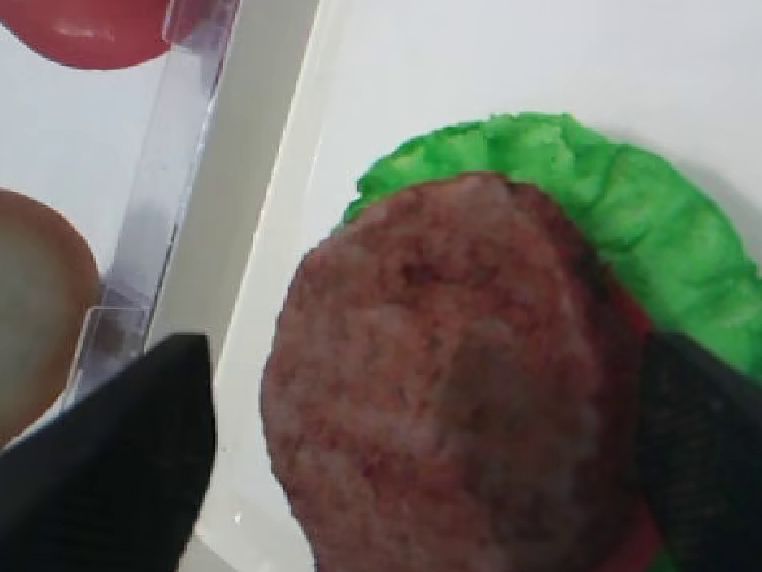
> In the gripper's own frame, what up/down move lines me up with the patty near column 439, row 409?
Shift 2.4 cm down.
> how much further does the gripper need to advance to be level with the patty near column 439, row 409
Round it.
1 inch forward.
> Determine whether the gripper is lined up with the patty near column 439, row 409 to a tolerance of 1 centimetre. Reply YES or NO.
NO
